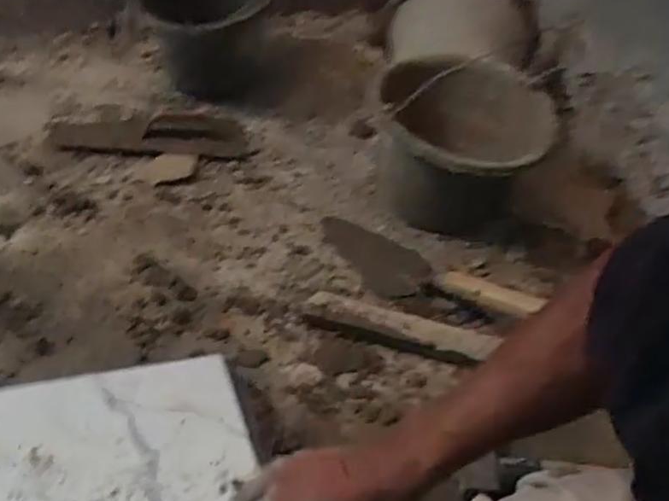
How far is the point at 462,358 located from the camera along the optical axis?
0.798 meters

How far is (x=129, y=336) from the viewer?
29.27 inches

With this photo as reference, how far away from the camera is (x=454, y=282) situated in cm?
85.4

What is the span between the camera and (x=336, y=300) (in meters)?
0.811

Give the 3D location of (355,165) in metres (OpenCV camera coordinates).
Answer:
(0.024, -0.129, 1.086)

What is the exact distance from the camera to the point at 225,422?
0.645 metres

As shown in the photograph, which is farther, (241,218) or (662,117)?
(662,117)

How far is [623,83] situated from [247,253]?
24.09 inches

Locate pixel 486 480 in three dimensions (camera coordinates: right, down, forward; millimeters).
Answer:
(139, 221, 663)

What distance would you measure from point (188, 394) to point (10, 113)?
0.608 metres

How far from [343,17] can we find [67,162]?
679 millimetres

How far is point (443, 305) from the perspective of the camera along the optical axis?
0.864m

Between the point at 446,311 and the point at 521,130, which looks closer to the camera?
the point at 446,311

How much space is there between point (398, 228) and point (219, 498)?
1.636 ft

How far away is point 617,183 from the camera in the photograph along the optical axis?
1.103 metres

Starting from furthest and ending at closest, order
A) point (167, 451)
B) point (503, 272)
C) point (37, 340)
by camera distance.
point (503, 272)
point (37, 340)
point (167, 451)

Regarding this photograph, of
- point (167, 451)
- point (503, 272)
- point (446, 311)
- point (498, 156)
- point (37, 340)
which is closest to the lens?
point (167, 451)

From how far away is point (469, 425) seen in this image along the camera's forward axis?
499 millimetres

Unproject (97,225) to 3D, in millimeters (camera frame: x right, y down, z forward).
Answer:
(-316, -33, 859)

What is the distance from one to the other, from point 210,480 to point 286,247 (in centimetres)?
37.4

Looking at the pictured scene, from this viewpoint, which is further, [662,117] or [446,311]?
[662,117]

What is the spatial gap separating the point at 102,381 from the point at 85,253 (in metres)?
0.239

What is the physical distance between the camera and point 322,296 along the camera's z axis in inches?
31.85
